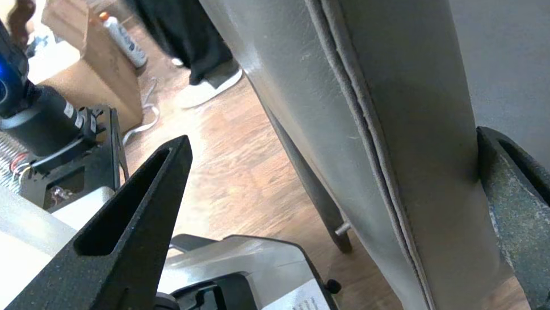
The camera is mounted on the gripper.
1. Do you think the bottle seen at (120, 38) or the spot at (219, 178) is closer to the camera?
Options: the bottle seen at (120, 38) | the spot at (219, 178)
the spot at (219, 178)
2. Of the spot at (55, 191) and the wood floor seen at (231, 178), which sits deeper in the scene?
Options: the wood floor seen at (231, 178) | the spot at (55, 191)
the wood floor seen at (231, 178)
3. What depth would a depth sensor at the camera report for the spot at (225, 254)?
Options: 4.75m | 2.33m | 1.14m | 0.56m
0.56m
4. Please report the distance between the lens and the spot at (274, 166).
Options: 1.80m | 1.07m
1.07m
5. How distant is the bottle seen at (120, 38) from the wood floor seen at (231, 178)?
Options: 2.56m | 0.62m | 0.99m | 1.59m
0.99m
